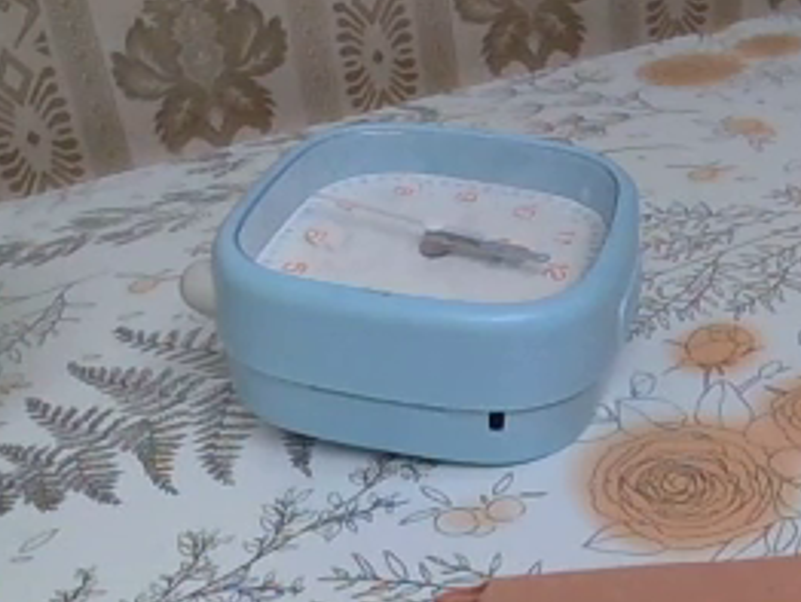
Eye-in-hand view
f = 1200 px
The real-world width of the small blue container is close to 9.2 centimetres.
